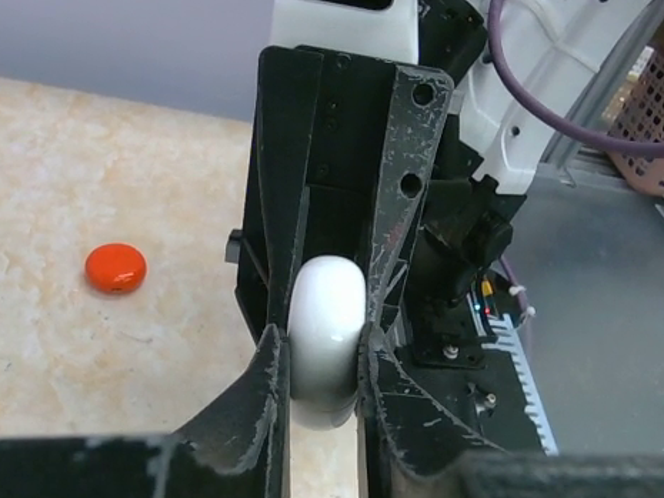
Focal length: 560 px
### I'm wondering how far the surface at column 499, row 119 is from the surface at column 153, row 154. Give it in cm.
roughly 39.2 cm

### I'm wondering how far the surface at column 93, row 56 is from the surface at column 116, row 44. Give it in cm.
roughly 3.5 cm

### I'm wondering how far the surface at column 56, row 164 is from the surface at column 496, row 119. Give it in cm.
roughly 43.3 cm

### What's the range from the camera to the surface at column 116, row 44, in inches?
roughly 27.1 in

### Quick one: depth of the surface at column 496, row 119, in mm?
roughly 370 mm

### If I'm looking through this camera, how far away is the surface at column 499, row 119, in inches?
roughly 14.6 in

